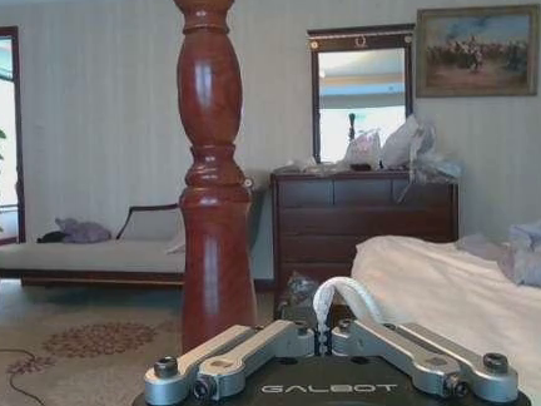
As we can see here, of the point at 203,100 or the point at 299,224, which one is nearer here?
the point at 203,100

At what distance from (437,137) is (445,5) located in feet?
2.96

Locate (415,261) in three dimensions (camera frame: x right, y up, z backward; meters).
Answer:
(0.362, -0.146, -1.223)

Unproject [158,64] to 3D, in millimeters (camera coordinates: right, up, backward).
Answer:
(-840, 1041, -3739)

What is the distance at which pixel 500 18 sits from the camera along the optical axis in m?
3.26

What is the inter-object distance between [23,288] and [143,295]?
3.329 ft

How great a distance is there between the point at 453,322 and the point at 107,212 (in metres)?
3.52

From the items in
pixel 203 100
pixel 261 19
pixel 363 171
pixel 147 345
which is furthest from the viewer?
pixel 261 19

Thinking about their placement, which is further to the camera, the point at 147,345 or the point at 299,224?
the point at 299,224

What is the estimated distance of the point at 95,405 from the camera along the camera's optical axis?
1.86 metres

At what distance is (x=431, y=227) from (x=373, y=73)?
3.836ft

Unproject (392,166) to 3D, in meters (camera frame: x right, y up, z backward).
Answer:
(0.773, 0.233, -3.096)

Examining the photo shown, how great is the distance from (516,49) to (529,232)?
2.59 metres

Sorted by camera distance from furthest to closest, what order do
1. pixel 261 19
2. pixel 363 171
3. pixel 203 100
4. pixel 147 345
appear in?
pixel 261 19, pixel 363 171, pixel 147 345, pixel 203 100

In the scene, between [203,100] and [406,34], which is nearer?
[203,100]

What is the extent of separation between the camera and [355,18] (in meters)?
3.45

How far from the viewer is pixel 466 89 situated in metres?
3.33

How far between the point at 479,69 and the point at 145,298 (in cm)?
278.3

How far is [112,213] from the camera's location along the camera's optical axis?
3.87m

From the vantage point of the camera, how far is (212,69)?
0.57 meters

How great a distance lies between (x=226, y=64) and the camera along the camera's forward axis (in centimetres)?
58.2

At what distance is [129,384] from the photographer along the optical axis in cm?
204.9

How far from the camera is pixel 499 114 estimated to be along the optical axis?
10.841 ft
